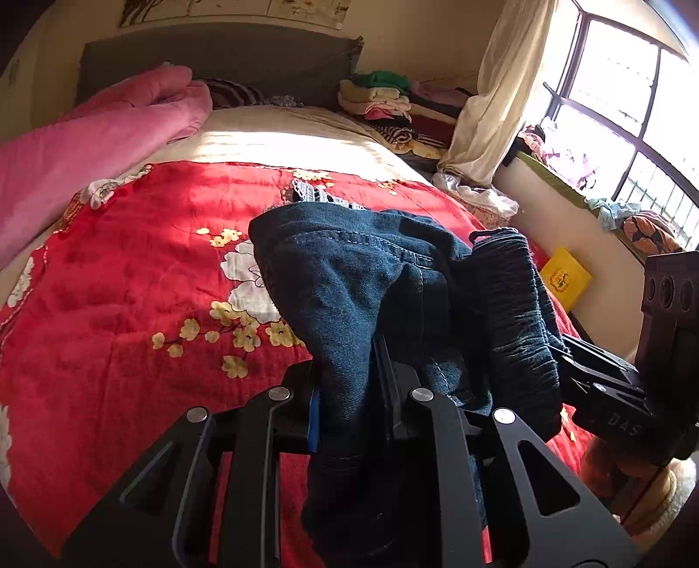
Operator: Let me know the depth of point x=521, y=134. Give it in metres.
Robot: 1.443 metres
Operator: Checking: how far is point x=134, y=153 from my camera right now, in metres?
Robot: 0.428 metres
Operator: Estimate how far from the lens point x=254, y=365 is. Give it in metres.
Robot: 0.209 metres
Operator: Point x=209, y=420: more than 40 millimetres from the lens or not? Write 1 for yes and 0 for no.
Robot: 1
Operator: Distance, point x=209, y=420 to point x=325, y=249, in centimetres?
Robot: 7.8 centimetres
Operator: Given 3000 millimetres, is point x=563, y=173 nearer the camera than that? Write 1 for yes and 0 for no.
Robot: 1
